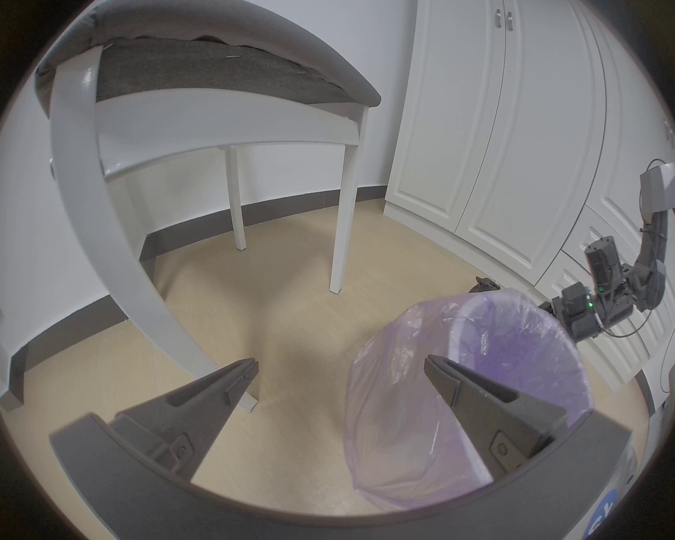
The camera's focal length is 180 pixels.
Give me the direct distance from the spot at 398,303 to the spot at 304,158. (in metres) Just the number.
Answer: 0.699
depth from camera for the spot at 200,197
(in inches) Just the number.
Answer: 20.7
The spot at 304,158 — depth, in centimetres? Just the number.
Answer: 71.1
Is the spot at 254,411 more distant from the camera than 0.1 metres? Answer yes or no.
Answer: Yes
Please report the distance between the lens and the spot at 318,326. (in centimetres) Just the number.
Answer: 39.7
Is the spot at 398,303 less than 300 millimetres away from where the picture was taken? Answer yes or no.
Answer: No
